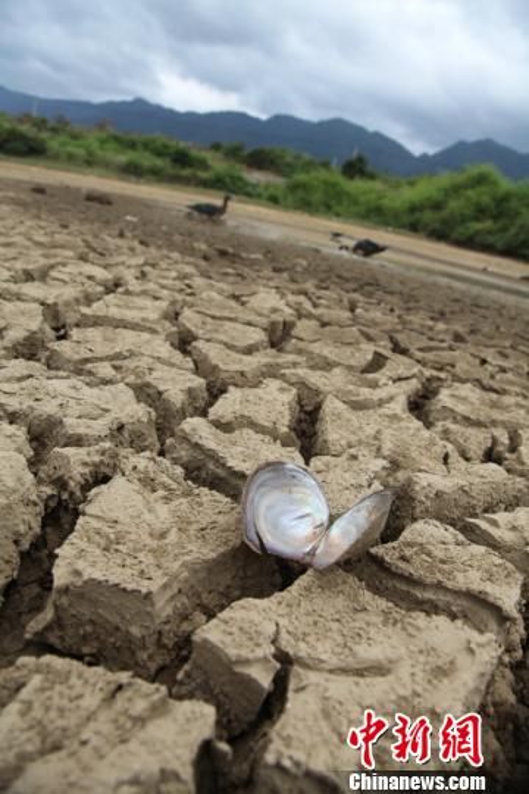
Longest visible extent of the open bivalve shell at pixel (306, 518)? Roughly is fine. 4 in
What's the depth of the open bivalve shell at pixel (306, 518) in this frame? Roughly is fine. 28 in
